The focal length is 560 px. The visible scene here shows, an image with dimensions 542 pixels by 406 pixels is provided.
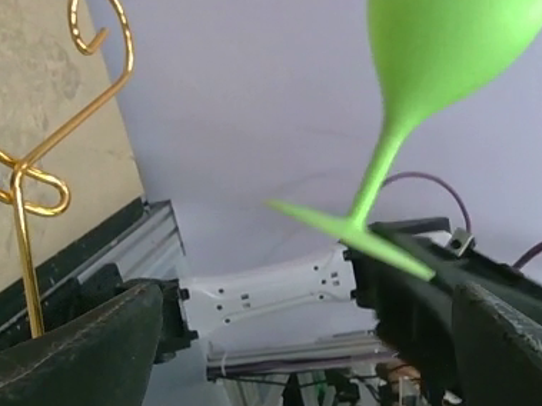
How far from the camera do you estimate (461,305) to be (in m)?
0.133

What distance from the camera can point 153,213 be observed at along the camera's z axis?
911 millimetres

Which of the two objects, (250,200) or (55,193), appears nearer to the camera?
(55,193)

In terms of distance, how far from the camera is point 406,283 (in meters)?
0.240

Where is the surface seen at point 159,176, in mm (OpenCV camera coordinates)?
(-178, -43, 929)

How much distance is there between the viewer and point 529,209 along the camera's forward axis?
2.504ft

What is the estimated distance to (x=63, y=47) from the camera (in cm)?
75.4

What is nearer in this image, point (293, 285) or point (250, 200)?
point (293, 285)

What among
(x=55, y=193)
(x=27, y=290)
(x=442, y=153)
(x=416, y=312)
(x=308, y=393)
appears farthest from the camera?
(x=308, y=393)

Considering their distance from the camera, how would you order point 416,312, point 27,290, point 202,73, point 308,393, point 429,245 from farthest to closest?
point 308,393 → point 202,73 → point 429,245 → point 416,312 → point 27,290

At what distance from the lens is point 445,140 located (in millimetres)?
772

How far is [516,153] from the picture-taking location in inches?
29.33

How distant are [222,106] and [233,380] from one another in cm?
52.6

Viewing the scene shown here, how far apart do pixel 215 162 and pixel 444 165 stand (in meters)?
0.355

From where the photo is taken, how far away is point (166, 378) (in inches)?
33.54

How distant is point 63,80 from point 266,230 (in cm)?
37.1

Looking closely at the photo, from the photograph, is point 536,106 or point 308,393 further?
point 308,393

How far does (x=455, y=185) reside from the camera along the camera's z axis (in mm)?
789

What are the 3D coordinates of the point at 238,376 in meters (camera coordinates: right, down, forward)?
(-0.055, 0.302, 0.983)

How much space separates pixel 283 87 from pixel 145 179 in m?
0.282

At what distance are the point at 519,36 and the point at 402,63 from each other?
0.145 feet

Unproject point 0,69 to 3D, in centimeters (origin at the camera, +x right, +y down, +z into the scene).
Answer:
(-29.4, -14.6, 64.0)

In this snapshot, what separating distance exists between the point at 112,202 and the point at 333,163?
324 mm
